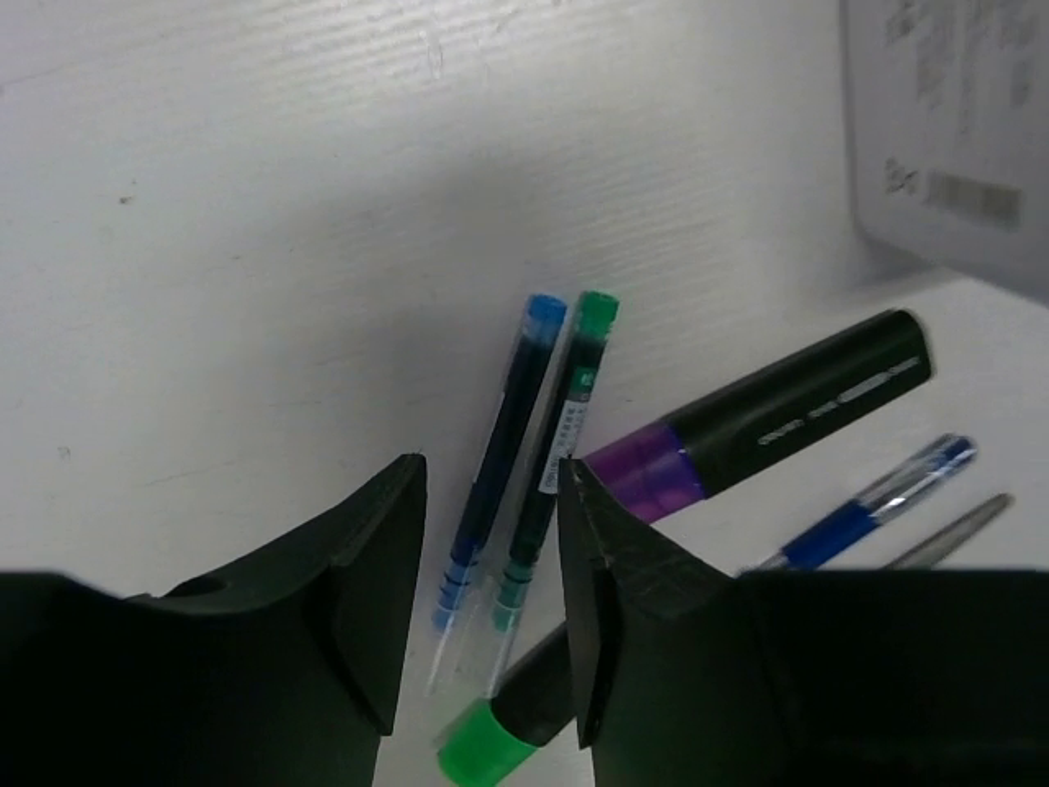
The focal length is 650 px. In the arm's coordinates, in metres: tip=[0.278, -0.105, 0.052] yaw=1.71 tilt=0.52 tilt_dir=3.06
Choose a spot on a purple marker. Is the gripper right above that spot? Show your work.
Purple marker: at (771, 418)
Where the gripper would land: (478, 410)
Offset right in the image ≈ 0.081 m
Offset up in the image ≈ 0.000 m
Image right, in the arm's axes = (cos(yaw), sin(yaw)) = (cos(1.71), sin(1.71)) = (-0.139, 0.990)
Image up, in the arm's axes = (-sin(yaw), cos(yaw)) = (-0.990, -0.139)
Move = offset right × image right + offset up × image up = 0.081 × (-0.139, 0.990) + 0.000 × (-0.990, -0.139) = (-0.011, 0.080) m
Goal = tip + move = (0.278, -0.105) + (-0.011, 0.080) = (0.267, -0.025) m
Length of the move = √((-0.011)² + 0.080²) = 0.081 m
Lined up (within 0.02 m)? 0.081 ≥ 0.02, so no
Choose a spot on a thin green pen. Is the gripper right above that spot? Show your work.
Thin green pen: at (556, 430)
Where the gripper would land: (478, 410)
Offset right in the image ≈ 0.023 m
Offset up in the image ≈ -0.005 m
Image right, in the arm's axes = (cos(yaw), sin(yaw)) = (cos(1.71), sin(1.71)) = (-0.139, 0.990)
Image up, in the arm's axes = (-sin(yaw), cos(yaw)) = (-0.990, -0.139)
Move = offset right × image right + offset up × image up = 0.023 × (-0.139, 0.990) + (-0.005) × (-0.990, -0.139) = (0.002, 0.023) m
Goal = tip + move = (0.278, -0.105) + (0.002, 0.023) = (0.280, -0.082) m
Length of the move = √(0.002² + 0.023²) = 0.023 m
Lined up (within 0.02 m)? 0.023 ≥ 0.02, so no
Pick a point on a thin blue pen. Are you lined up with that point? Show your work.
Thin blue pen: at (494, 461)
Where the gripper would land: (478, 410)
Offset right in the image ≈ 0.004 m
Offset up in the image ≈ -0.015 m
Image right, in the arm's axes = (cos(yaw), sin(yaw)) = (cos(1.71), sin(1.71)) = (-0.139, 0.990)
Image up, in the arm's axes = (-sin(yaw), cos(yaw)) = (-0.990, -0.139)
Move = offset right × image right + offset up × image up = 0.004 × (-0.139, 0.990) + (-0.015) × (-0.990, -0.139) = (0.014, 0.006) m
Goal = tip + move = (0.278, -0.105) + (0.014, 0.006) = (0.292, -0.099) m
Length of the move = √(0.014² + 0.006²) = 0.015 m
Lined up (within 0.02 m)? 0.015 < 0.02, so yes
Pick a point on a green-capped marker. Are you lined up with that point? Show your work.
Green-capped marker: at (494, 740)
Where the gripper would land: (478, 410)
Offset right in the image ≈ 0.002 m
Offset up in the image ≈ -0.120 m
Image right, in the arm's axes = (cos(yaw), sin(yaw)) = (cos(1.71), sin(1.71)) = (-0.139, 0.990)
Image up, in the arm's axes = (-sin(yaw), cos(yaw)) = (-0.990, -0.139)
Move = offset right × image right + offset up × image up = 0.002 × (-0.139, 0.990) + (-0.120) × (-0.990, -0.139) = (0.119, 0.019) m
Goal = tip + move = (0.278, -0.105) + (0.119, 0.019) = (0.397, -0.086) m
Length of the move = √(0.119² + 0.019²) = 0.121 m
Lined up (within 0.02 m)? 0.121 ≥ 0.02, so no
